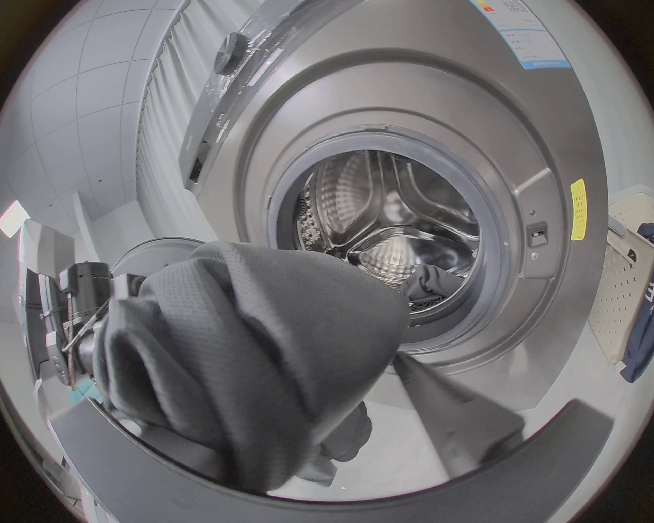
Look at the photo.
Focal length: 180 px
Operator: From where this photo was taken, how far away is the spot at pixel (384, 213) in millimetres? No need to be exact.
Robot: 451
Operator: Report the depth value at the spot at pixel (455, 218). (Unit: millimetres) No need to be exact.
Robot: 374
Operator: The spot at pixel (384, 224) vs the spot at pixel (433, 281): is the first one farther from the camera?
Robot: yes
